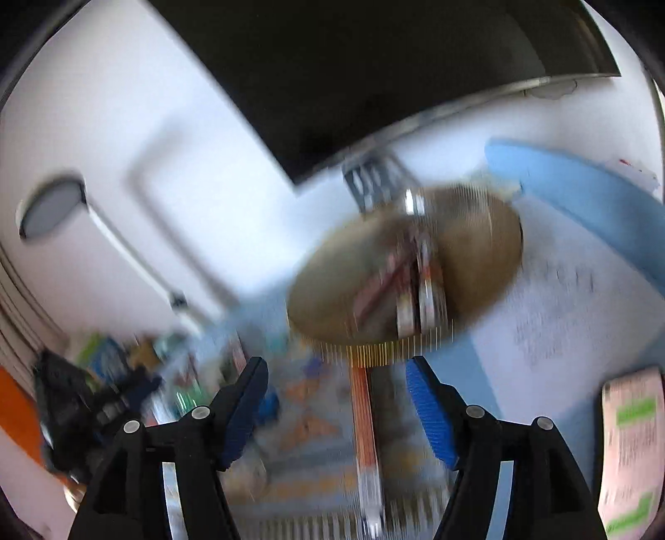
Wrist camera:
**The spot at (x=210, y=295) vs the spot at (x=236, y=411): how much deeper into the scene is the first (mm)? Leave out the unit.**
428

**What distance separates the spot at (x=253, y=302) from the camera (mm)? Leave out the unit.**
477

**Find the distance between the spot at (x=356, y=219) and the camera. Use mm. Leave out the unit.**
360

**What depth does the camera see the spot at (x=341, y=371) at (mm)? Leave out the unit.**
279

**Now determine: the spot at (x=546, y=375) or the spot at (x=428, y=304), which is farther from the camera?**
spot at (x=428, y=304)

